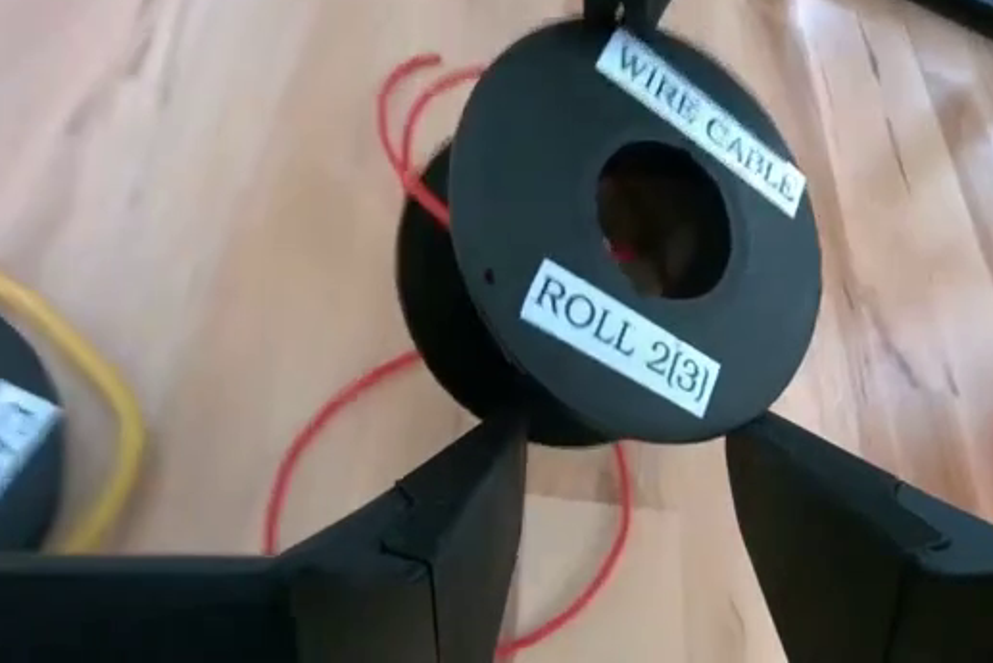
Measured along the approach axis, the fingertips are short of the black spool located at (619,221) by 0.5 in.
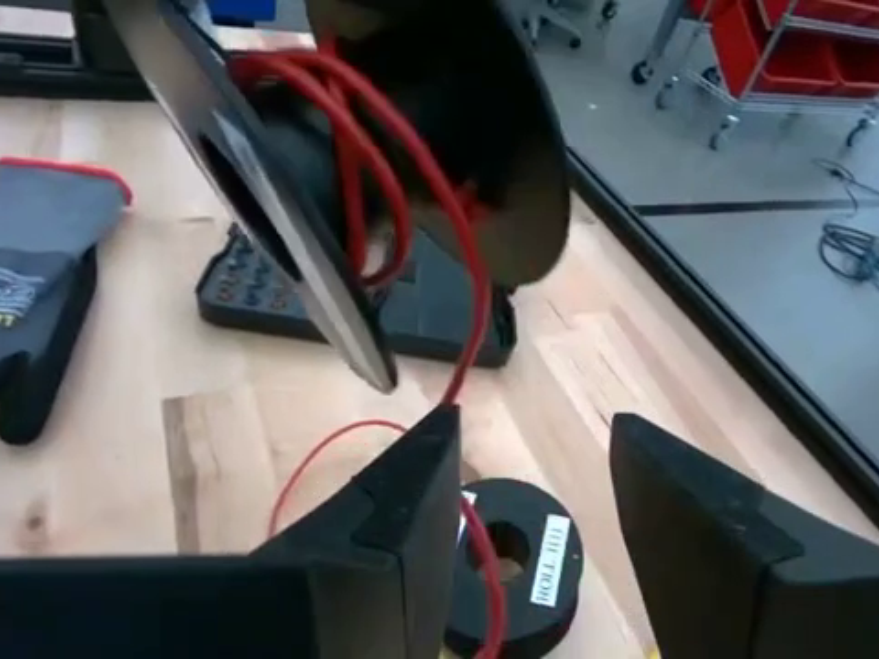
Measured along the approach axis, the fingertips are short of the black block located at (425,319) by 10.1 in.
